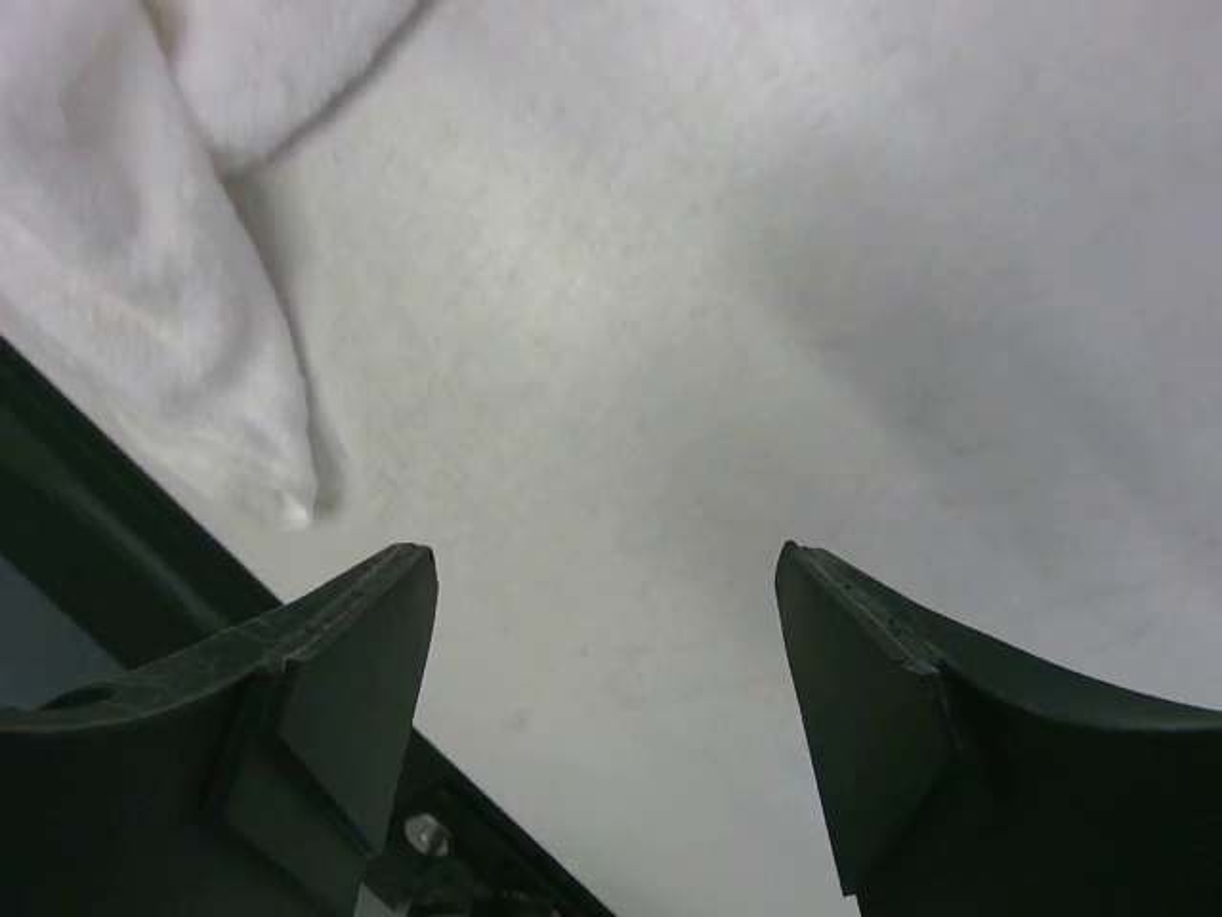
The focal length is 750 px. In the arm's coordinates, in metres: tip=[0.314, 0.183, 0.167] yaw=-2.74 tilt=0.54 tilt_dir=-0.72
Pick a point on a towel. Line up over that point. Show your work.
Towel: pixel (134, 281)
Going straight down, the gripper lands at: (703, 352)
Gap right in the picture: about -0.243 m
Gap up in the picture: about 0.022 m
Picture right, in the arm's axes = (cos(yaw), sin(yaw)) = (cos(-2.74), sin(-2.74)) = (-0.920, -0.391)
Picture up, in the arm's axes = (-sin(yaw), cos(yaw)) = (0.391, -0.920)
Move = gap right * picture right + gap up * picture up = -0.243 * (-0.920, -0.391) + 0.022 * (0.391, -0.920) = (0.232, 0.075) m
New position = tip + move = (0.314, 0.183) + (0.232, 0.075) = (0.546, 0.258) m
Length of the move = sqrt(0.232^2 + 0.075^2) = 0.244 m
Lined up before the move (within 0.02 m)? 0.244 >= 0.02, so no
